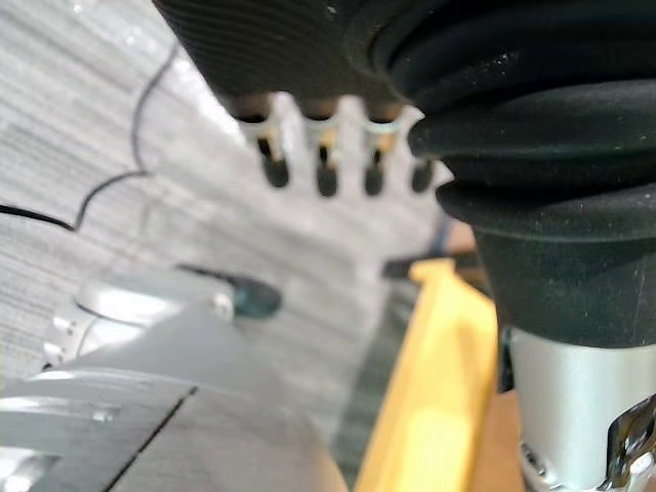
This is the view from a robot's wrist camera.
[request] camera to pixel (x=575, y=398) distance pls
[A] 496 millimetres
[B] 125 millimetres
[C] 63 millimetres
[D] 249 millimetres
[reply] [C]
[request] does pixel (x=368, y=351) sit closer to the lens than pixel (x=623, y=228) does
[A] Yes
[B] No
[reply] [B]
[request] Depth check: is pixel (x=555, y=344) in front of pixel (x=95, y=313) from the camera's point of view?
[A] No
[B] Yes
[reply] [B]
